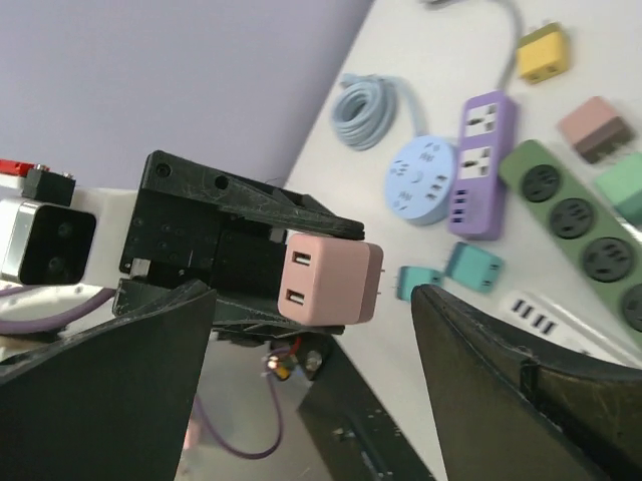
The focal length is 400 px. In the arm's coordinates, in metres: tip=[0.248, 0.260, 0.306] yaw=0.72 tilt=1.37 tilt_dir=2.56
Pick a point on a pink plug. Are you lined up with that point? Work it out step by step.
Pink plug: pixel (331, 275)
Where the gripper would land if lowered straight down: (593, 340)
Offset right in the picture ≈ -0.015 m
Offset up in the picture ≈ 0.012 m
Picture right, in the arm's axes = (cos(yaw), sin(yaw)) = (cos(0.72), sin(0.72)) = (0.752, 0.659)
Picture up, in the arm's axes = (-sin(yaw), cos(yaw)) = (-0.659, 0.752)
Move = offset right × picture right + offset up × picture up = -0.015 × (0.752, 0.659) + 0.012 × (-0.659, 0.752) = (-0.019, -0.001) m
Target = tip + move = (0.248, 0.260) + (-0.019, -0.001) = (0.229, 0.259) m
Distance to move = √((-0.019)² + (-0.001)²) = 0.019 m
Lined up (within 0.02 m)? 0.019 < 0.02, so yes
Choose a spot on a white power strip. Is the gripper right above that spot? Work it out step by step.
White power strip: pixel (527, 311)
Where the gripper would land if lowered straight down: (593, 340)
Offset right in the picture ≈ -0.043 m
Offset up in the picture ≈ 0.028 m
Picture right, in the arm's axes = (cos(yaw), sin(yaw)) = (cos(0.72), sin(0.72)) = (0.752, 0.659)
Picture up, in the arm's axes = (-sin(yaw), cos(yaw)) = (-0.659, 0.752)
Move = offset right × picture right + offset up × picture up = -0.043 × (0.752, 0.659) + 0.028 × (-0.659, 0.752) = (-0.051, -0.007) m
Target = tip + move = (0.248, 0.260) + (-0.051, -0.007) = (0.197, 0.253) m
Distance to move = √((-0.051)² + (-0.007)²) = 0.051 m
Lined up (within 0.02 m)? 0.051 ≥ 0.02, so no
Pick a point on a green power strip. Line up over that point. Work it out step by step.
Green power strip: pixel (600, 248)
Where the gripper would land if lowered straight down: (593, 340)
Offset right in the picture ≈ 0.023 m
Offset up in the picture ≈ 0.069 m
Picture right, in the arm's axes = (cos(yaw), sin(yaw)) = (cos(0.72), sin(0.72)) = (0.752, 0.659)
Picture up, in the arm's axes = (-sin(yaw), cos(yaw)) = (-0.659, 0.752)
Move = offset right × picture right + offset up × picture up = 0.023 × (0.752, 0.659) + 0.069 × (-0.659, 0.752) = (-0.028, 0.067) m
Target = tip + move = (0.248, 0.260) + (-0.028, 0.067) = (0.220, 0.327) m
Distance to move = √((-0.028)² + 0.067²) = 0.073 m
Lined up before the move (within 0.02 m)? 0.073 ≥ 0.02, so no
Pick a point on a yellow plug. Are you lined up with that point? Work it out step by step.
Yellow plug: pixel (543, 50)
Where the gripper would land if lowered straight down: (593, 340)
Offset right in the picture ≈ 0.019 m, after correcting for the viewing angle (in raw pixels, the point is left of the landing spot)
Offset up in the picture ≈ 0.283 m
Picture right, in the arm's axes = (cos(yaw), sin(yaw)) = (cos(0.72), sin(0.72)) = (0.752, 0.659)
Picture up, in the arm's axes = (-sin(yaw), cos(yaw)) = (-0.659, 0.752)
Move = offset right × picture right + offset up × picture up = 0.019 × (0.752, 0.659) + 0.283 × (-0.659, 0.752) = (-0.172, 0.225) m
Target = tip + move = (0.248, 0.260) + (-0.172, 0.225) = (0.076, 0.485) m
Distance to move = √((-0.172)² + 0.225²) = 0.283 m
Lined up (within 0.02 m)? 0.283 ≥ 0.02, so no
